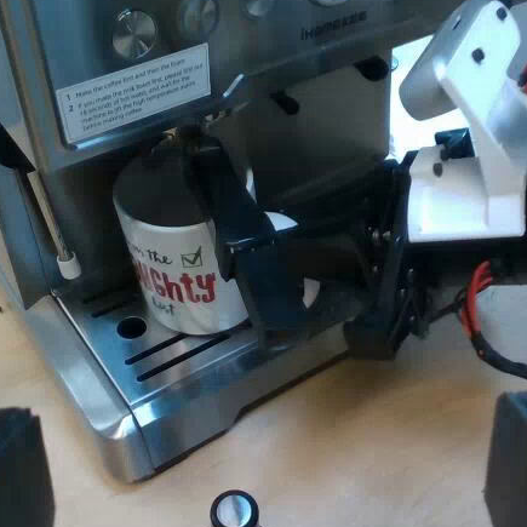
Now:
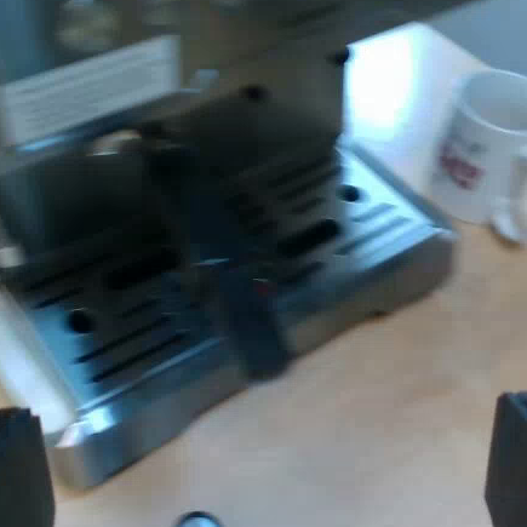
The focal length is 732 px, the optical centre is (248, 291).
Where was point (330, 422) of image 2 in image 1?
[369, 423]
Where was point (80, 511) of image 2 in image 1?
[130, 504]
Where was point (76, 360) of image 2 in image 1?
[126, 362]
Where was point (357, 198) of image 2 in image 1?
hidden
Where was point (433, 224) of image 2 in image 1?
hidden
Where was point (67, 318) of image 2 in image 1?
[118, 325]
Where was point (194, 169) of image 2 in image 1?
[229, 170]
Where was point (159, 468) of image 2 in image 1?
[205, 465]
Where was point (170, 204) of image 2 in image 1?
[208, 200]
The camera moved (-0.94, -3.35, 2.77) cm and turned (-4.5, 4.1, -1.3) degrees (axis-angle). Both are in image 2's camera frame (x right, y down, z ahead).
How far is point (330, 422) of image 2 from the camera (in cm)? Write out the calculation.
Same point in image 1: (369, 423)
Lens distortion: small
Corrected for the turn = (369, 423) rotated by (4.5, -4.1, 1.3) degrees = (312, 365)
Parallax in y = 365 - 422 = -57 px
Pixels from centre = 365 - 291 = 74 px
Depth = (focal length * move down - pixels from centre * move ahead) / parallax = (732 * (-3.35) - 74 * 2.77) / (-57) = (-2452.2 - 204.98) / (-57) = -2657.18 / (-57) = 46.6 cm
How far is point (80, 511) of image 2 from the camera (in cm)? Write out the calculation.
Same point in image 1: (130, 504)
Lens distortion: small
Corrected for the turn = (130, 504) rotated by (4.5, -4.1, 1.3) degrees = (74, 442)
Parallax in y = 442 - 511 = -69 px
Pixels from centre = 442 - 291 = 151 px
Depth = (focal length * move down - pixels from centre * move ahead) / parallax = (732 * (-3.35) - 151 * 2.77) / (-69) = (-2452.2 - 418.27) / (-69) = -2870.47 / (-69) = 41.6 cm
